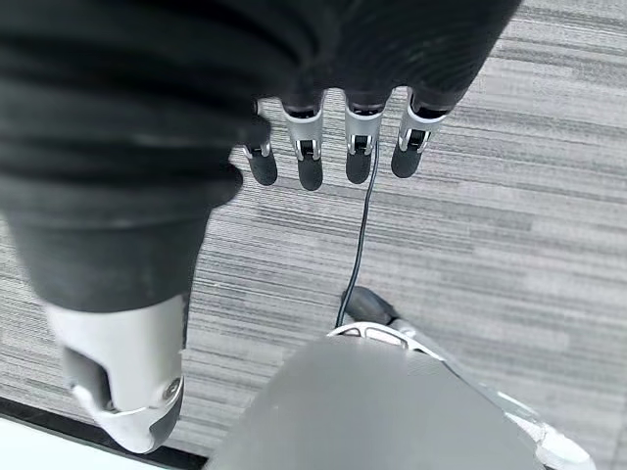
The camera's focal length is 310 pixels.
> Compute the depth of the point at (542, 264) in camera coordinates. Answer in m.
0.537 meters
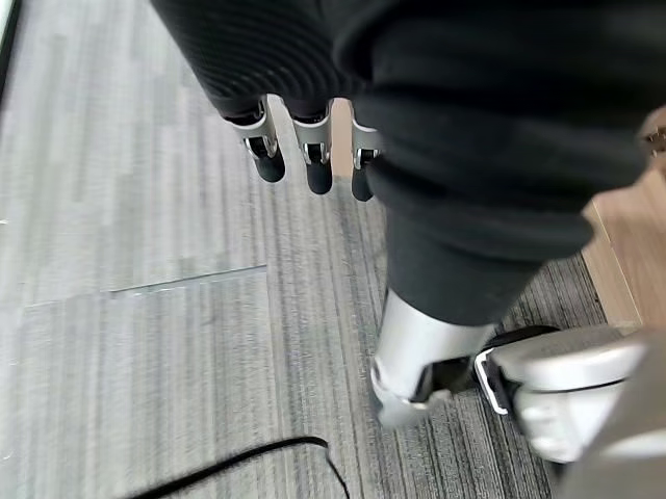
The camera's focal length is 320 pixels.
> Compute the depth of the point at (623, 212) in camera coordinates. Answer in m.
0.470 meters
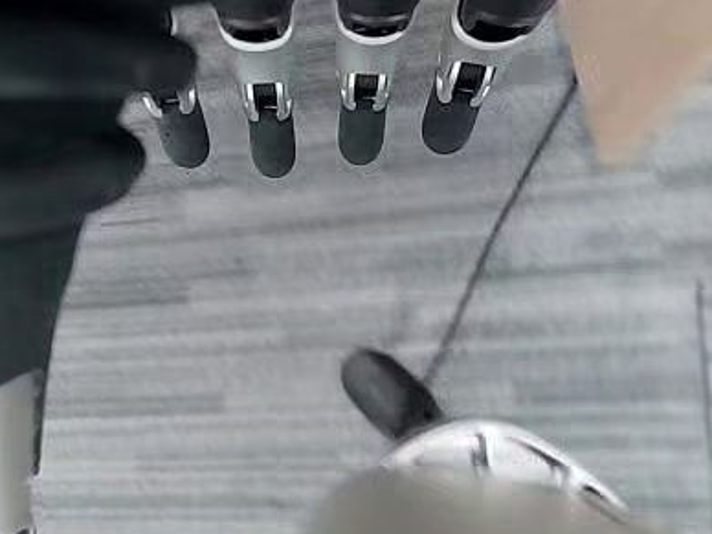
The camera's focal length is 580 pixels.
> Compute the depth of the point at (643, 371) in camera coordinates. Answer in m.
0.628 meters
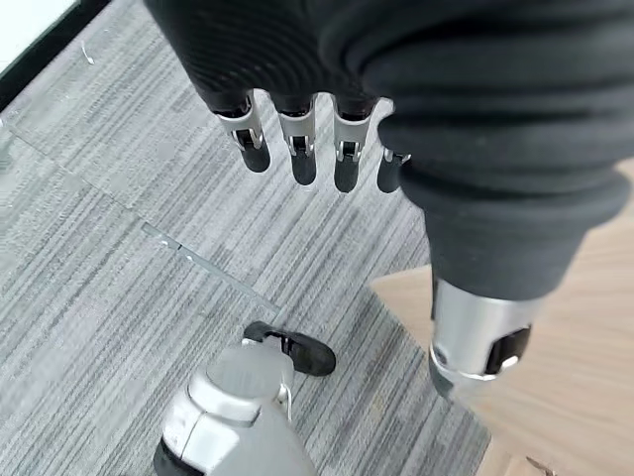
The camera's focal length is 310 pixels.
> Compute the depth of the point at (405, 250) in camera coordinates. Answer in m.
0.681 meters
